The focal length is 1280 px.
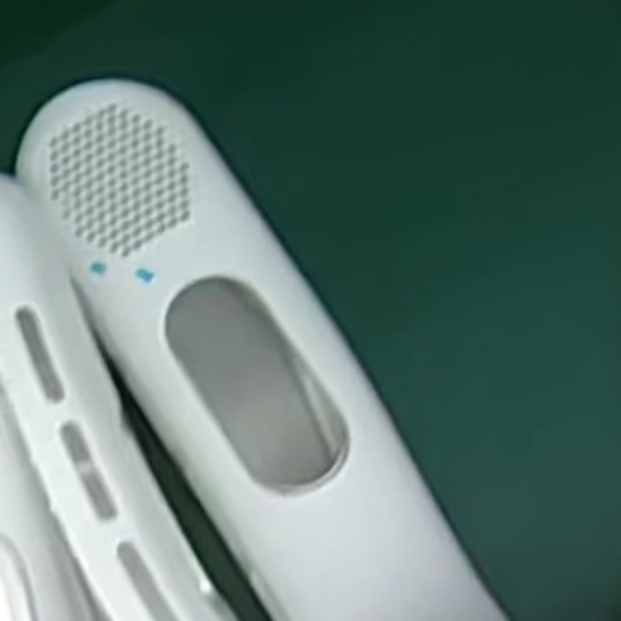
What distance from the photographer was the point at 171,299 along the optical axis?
12.26 inches

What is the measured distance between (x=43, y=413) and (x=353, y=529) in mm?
73

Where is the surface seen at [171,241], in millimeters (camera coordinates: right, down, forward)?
(-34, -17, 316)

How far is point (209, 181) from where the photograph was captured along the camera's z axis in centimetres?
32.5

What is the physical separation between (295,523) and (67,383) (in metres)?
0.060

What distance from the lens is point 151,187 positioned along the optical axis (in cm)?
32.1

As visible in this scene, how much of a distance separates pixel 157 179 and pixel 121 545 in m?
0.099

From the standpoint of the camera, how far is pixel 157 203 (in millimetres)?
319

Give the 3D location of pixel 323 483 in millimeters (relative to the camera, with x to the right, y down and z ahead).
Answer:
(3, 40, 291)

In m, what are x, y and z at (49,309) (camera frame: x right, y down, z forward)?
(-0.058, 0.000, 0.289)

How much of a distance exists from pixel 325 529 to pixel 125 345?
69mm

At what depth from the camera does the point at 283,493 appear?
29.1cm

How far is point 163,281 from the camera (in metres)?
0.313

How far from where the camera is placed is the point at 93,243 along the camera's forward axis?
12.55 inches

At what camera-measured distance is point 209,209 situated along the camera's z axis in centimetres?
32.1

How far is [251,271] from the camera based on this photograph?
315mm

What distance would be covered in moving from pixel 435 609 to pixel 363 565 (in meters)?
0.019
